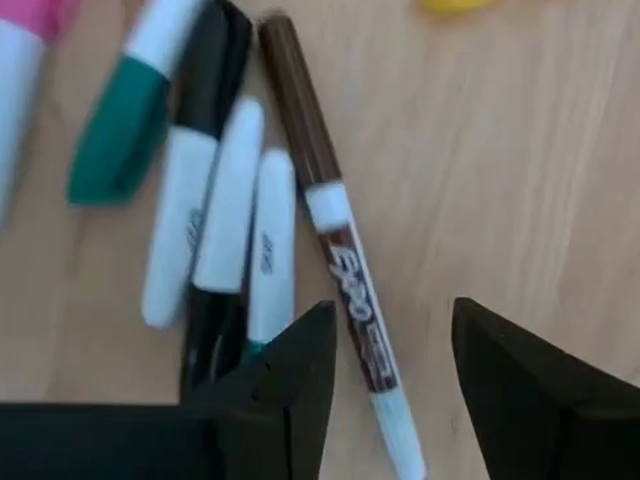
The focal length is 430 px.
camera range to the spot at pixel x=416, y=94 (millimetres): 131
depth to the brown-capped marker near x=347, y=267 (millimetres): 118
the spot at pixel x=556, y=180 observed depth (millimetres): 137
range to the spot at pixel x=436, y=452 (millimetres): 135
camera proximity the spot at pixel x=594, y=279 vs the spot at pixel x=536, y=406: spot at pixel x=536, y=406
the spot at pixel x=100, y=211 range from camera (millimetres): 121
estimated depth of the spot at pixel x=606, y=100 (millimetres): 138
